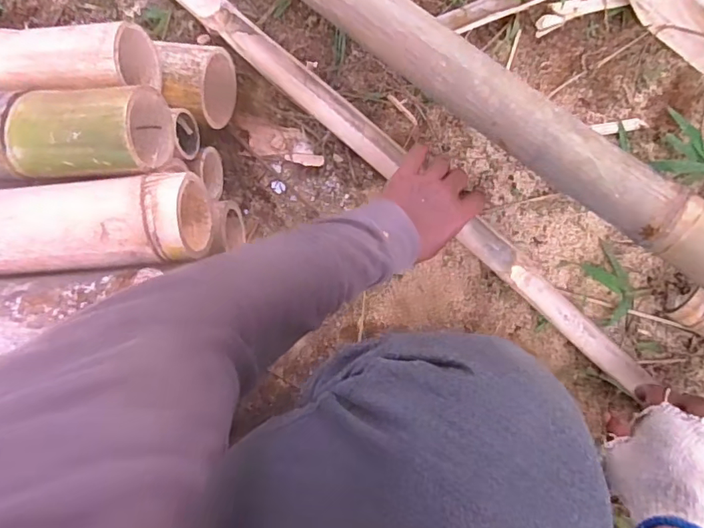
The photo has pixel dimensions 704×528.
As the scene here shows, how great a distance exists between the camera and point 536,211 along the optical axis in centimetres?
58.6

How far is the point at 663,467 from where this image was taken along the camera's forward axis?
17.84 inches

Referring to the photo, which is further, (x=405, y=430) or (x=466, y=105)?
(x=466, y=105)

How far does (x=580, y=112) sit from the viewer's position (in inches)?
23.01

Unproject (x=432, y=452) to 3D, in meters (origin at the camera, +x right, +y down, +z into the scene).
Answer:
(0.033, 0.076, 0.210)

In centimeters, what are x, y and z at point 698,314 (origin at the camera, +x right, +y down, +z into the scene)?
(35.5, 5.0, 51.6)

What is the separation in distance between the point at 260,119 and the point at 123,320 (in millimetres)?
423

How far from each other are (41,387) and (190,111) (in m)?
0.42

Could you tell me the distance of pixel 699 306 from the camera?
20.19 inches

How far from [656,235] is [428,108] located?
0.29 meters

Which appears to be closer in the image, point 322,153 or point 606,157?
point 606,157

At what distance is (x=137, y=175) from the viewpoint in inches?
16.95

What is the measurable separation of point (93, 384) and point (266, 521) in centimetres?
12.5

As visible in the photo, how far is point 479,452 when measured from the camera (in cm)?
20.9

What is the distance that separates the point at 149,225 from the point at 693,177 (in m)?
0.57

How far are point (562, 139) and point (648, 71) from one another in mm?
226

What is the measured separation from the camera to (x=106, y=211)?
0.41 meters

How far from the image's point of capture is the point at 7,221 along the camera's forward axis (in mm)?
421

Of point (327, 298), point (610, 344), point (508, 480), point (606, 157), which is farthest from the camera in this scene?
point (610, 344)

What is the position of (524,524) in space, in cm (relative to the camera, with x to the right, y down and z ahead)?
(6.6, 9.8, 19.7)

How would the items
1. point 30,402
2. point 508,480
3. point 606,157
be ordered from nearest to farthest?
point 30,402, point 508,480, point 606,157

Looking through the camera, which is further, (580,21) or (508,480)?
(580,21)

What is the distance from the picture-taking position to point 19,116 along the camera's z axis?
427 mm
